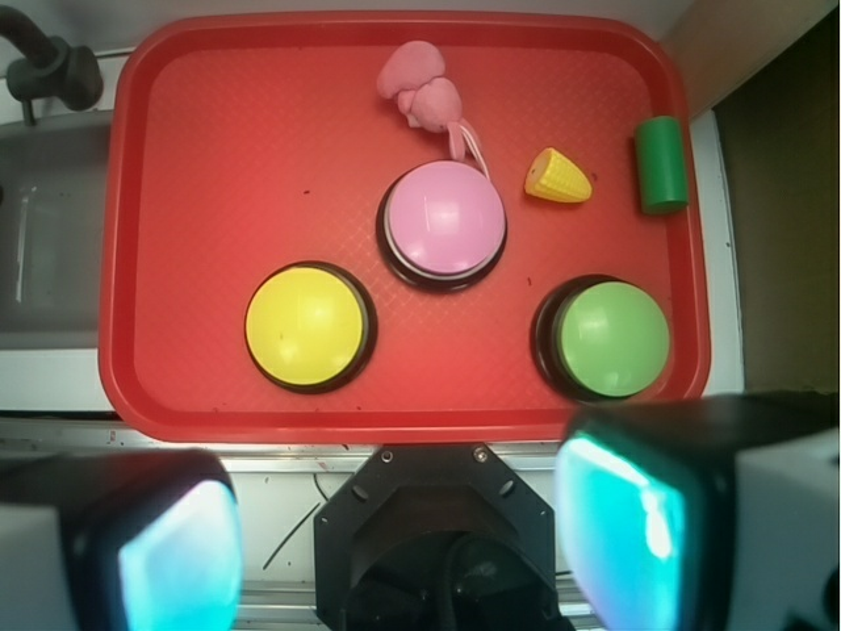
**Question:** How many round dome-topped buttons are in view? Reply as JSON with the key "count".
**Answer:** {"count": 3}

**Question:** The green cylinder at x=661, y=166 length?
**Answer:** It's 6.5 centimetres long.

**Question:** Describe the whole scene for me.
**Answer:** A red tray holds dome-topped buttons in pink, yellow and green, along with a small toy corn cob, a green cylinder and a pink plush-looking item. Two blurry gripper fingers with a bluish glow come in at the bottom, on either side of a black bracket. To the left of the tray there's a grey basin with a dark tap-like fitting above it.

**Question:** Estimate the green cylinder at x=661, y=166's real width, not how big it looks in the image.
**Answer:** Roughly 3.0 centimetres.

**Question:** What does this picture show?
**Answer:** A wrist or gripper camera looks down at a red tray holding some colourful buttons and small toys, with blurry gripper fingers at the bottom.

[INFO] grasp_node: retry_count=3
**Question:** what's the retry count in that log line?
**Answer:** The retry count is 3.

